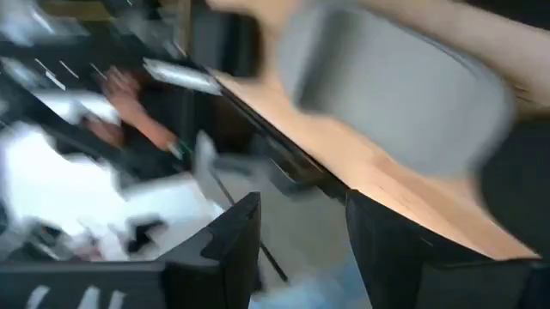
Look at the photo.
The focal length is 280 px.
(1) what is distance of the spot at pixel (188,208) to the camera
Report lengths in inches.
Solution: 101.3 inches, roughly.
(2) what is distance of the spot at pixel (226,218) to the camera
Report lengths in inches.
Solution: 3.1 inches, roughly.
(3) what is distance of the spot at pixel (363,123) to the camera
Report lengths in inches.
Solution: 10.5 inches, roughly.
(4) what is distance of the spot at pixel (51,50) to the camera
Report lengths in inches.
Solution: 18.9 inches, roughly.
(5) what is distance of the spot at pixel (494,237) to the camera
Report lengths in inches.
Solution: 7.6 inches, roughly.
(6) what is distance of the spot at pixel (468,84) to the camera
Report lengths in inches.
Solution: 7.7 inches, roughly.
